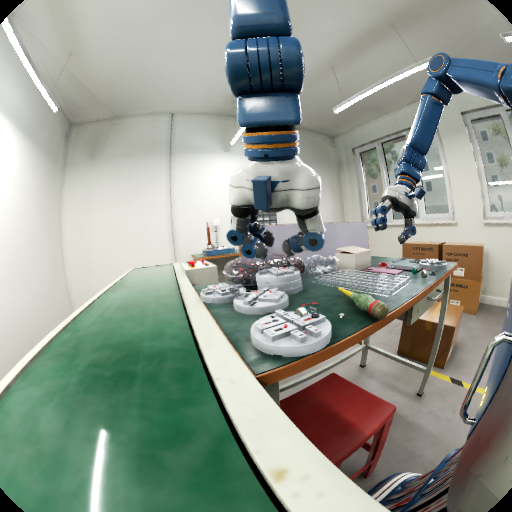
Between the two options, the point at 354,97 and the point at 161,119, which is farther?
the point at 161,119

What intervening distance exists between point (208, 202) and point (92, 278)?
69.56 inches

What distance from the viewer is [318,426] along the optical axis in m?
0.37

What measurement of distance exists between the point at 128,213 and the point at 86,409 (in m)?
2.50

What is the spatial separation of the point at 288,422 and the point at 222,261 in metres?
2.56

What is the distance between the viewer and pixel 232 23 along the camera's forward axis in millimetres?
108

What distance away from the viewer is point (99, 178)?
1.92 metres

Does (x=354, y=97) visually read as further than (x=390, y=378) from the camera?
Yes

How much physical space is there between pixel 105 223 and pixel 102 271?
0.58m

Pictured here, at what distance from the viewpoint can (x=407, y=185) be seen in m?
0.41

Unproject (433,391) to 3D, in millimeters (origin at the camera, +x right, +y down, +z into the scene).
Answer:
(1010, 771, 691)

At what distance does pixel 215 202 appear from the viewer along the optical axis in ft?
8.43

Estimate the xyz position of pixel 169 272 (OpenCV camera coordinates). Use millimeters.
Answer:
(-490, 94, 1109)

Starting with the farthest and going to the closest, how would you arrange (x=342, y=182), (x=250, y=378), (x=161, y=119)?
(x=342, y=182) > (x=161, y=119) > (x=250, y=378)

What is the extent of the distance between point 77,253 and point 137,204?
99.1 centimetres

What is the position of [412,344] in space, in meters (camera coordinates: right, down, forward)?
(1.077, 0.609, 1.058)

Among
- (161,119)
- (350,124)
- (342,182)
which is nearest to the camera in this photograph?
(161,119)

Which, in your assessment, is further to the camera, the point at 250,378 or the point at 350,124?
the point at 350,124

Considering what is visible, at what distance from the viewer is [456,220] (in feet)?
5.54

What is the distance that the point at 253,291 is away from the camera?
511mm

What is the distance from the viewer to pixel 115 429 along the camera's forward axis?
0.376 ft

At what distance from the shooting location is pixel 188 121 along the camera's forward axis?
2.32 metres

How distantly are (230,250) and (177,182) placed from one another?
113.7 centimetres
